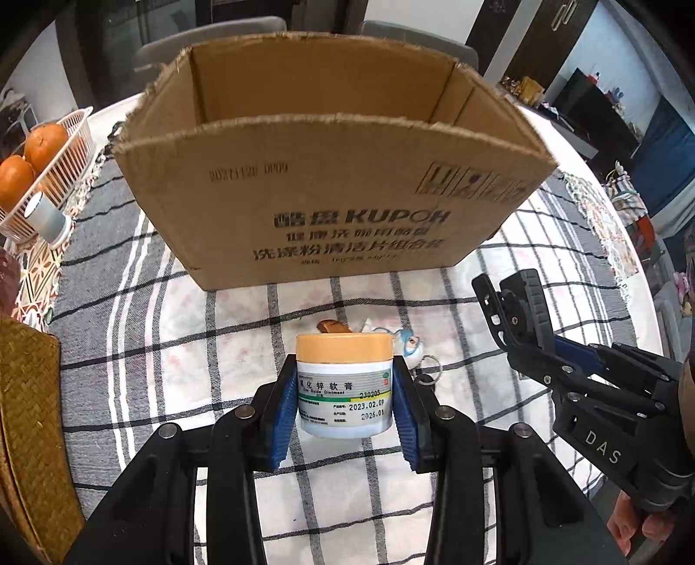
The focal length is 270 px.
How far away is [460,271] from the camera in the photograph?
0.244 metres

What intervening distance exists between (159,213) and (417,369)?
20.3 cm

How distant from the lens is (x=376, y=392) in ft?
0.301

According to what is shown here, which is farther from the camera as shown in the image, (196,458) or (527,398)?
(527,398)

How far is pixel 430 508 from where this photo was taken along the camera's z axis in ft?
0.521

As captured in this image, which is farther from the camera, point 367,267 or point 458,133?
point 367,267

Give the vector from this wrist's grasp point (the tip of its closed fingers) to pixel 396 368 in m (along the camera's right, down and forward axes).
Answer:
(0.021, -0.005, -0.026)

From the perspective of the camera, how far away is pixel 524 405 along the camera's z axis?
0.203 meters

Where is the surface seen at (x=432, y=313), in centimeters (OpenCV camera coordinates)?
(7.6, 1.6, 22.2)

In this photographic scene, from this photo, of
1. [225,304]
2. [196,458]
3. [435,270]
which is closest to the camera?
[196,458]

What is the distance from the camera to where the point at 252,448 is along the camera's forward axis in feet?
0.214

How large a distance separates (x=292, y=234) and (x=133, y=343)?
16.9 cm

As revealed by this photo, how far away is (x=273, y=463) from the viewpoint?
64 mm

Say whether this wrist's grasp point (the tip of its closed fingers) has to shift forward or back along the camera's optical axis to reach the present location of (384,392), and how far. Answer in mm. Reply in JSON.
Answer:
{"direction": "back", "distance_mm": 36}

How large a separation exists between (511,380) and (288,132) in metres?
0.262

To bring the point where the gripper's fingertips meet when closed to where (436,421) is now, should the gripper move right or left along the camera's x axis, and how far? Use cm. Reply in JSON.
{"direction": "right", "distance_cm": 2.9}

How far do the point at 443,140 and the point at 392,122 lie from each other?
25 mm

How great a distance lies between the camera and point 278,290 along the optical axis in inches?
8.24

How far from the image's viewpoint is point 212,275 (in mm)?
171

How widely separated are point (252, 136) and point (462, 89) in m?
0.202

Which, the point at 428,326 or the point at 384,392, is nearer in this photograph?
the point at 384,392

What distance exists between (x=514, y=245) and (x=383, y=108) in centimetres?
21.6

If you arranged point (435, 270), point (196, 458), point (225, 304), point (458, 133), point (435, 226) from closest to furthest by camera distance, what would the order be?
point (196, 458)
point (458, 133)
point (435, 226)
point (225, 304)
point (435, 270)

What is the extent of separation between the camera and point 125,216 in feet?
0.690

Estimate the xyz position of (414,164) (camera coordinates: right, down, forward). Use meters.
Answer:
(0.031, -0.058, 0.105)

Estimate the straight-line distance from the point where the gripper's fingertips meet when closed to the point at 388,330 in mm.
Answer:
71

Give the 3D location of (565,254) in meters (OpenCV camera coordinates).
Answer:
(0.328, -0.062, 0.293)
